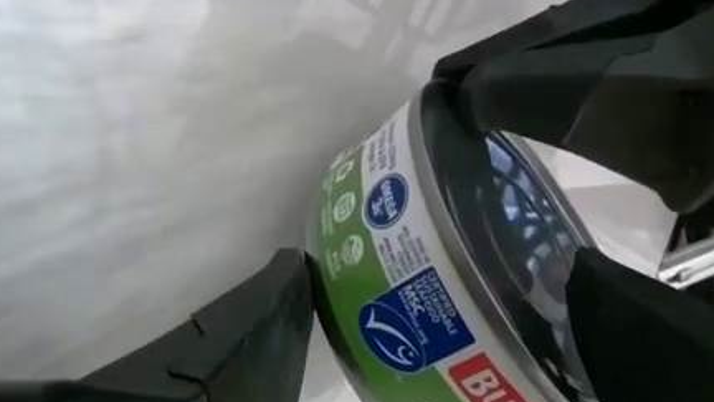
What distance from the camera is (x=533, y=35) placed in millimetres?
128

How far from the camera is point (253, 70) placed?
0.422 ft

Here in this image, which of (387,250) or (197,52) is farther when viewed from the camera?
(197,52)

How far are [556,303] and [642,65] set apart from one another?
0.189ft

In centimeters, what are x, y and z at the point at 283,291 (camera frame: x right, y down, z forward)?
(-1.1, 1.4, 8.5)

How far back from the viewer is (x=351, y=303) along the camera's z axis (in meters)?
0.097

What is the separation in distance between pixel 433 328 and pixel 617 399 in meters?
0.032

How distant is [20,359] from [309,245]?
51 millimetres

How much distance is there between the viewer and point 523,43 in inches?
4.97

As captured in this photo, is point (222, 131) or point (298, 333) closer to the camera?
point (298, 333)

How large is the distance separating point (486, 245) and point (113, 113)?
0.073 meters

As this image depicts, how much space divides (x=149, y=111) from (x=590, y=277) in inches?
3.52

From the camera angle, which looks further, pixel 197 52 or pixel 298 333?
pixel 197 52

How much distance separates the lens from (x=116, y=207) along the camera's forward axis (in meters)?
0.102

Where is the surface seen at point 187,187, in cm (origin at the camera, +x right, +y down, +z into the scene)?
(-3.5, -0.3, 11.3)

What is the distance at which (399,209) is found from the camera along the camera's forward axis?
0.305 feet

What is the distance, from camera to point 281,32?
0.136 meters

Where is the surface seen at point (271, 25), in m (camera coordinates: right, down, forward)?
(-0.021, -0.044, 0.133)

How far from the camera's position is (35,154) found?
0.093 meters

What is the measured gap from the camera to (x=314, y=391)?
5.37 inches

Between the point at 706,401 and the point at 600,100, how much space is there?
7.4 cm
